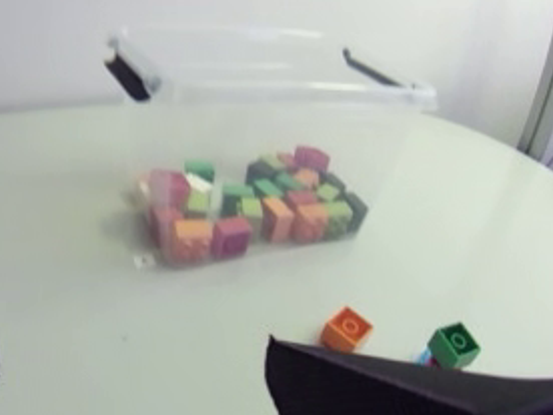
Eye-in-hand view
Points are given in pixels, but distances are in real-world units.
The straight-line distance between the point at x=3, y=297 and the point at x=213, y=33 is 33 centimeters.
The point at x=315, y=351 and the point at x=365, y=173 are 37 centimeters apart.
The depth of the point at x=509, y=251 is 58 centimeters.
